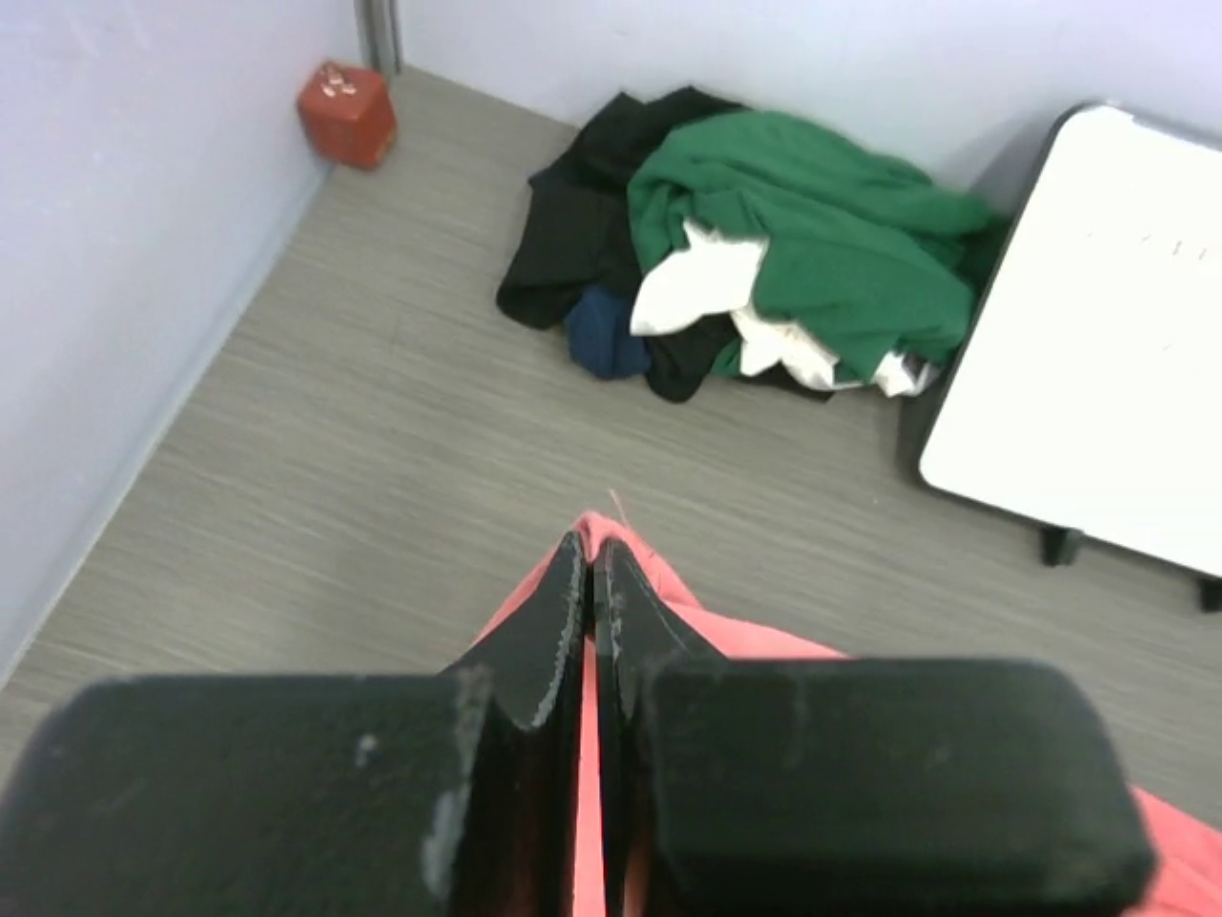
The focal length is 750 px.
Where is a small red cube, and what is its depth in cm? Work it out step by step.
Location: (346, 109)
Opposite edges: (299, 102), (395, 126)
Apparent size = √((395 - 299)² + (126 - 102)²) = 99 px
Physical size ≈ 7.7 cm
Distance = focal length · physical size / apparent size = 750 · 7.7 / 99 = 58.3 cm
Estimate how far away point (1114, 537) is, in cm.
59.4
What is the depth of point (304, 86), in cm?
59.3
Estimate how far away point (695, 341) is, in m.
0.554
